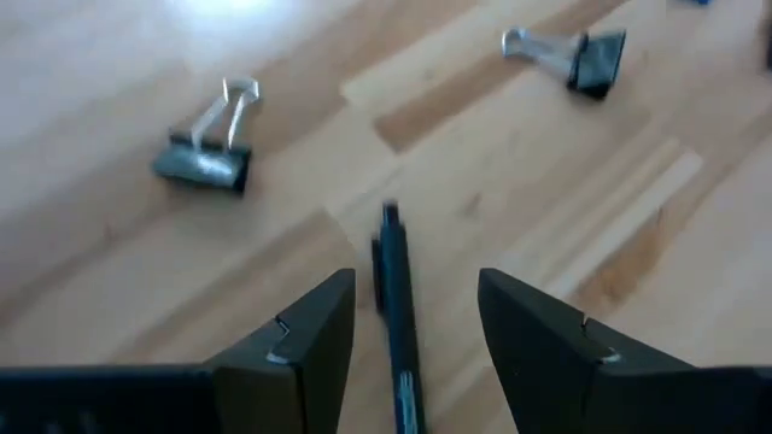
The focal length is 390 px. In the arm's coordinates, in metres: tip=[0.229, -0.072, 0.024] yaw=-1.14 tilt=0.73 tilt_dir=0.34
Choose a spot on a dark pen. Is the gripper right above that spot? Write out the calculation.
Dark pen: pixel (392, 306)
Spot straight below the gripper: (405, 313)
Gap right in the image ≈ -0.005 m
Gap up in the image ≈ 0.003 m
Image right, in the arm's axes = (cos(yaw), sin(yaw)) = (cos(-1.14), sin(-1.14)) = (0.418, -0.909)
Image up, in the arm's axes = (-sin(yaw), cos(yaw)) = (0.909, 0.418)
Move = gap right * image right + gap up * image up = -0.005 * (0.418, -0.909) + 0.003 * (0.909, 0.418) = (0.001, 0.006) m
Goal = tip + move = (0.229, -0.072) + (0.001, 0.006) = (0.230, -0.066) m
Length of the move = sqrt(0.001^2 + 0.006^2) = 0.006 m
Lined up (within 0.02 m)? 0.006 < 0.02, so yes
